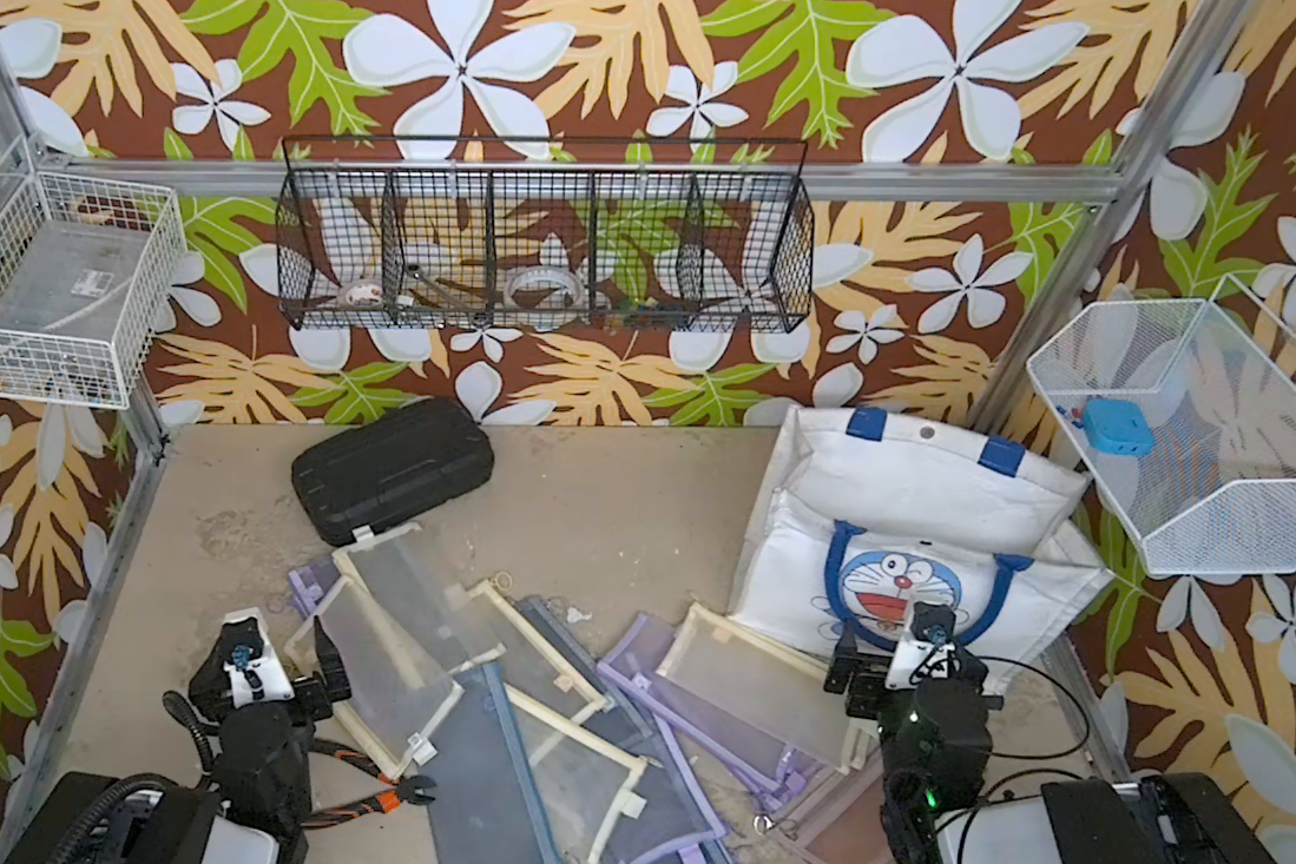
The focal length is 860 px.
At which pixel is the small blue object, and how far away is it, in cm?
(1114, 426), 87.3 cm
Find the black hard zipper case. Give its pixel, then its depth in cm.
(436, 455), 112.8 cm
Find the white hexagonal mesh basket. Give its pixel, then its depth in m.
(1218, 448), 0.835 m
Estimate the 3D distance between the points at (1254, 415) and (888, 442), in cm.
31.1
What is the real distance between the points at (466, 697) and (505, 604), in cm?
15.2
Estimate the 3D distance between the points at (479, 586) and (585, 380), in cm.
34.6
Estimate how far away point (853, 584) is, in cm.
91.0
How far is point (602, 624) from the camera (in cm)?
103.2
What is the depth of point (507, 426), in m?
1.256
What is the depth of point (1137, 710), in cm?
96.3
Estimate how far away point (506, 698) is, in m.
0.924
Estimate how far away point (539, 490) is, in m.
1.176
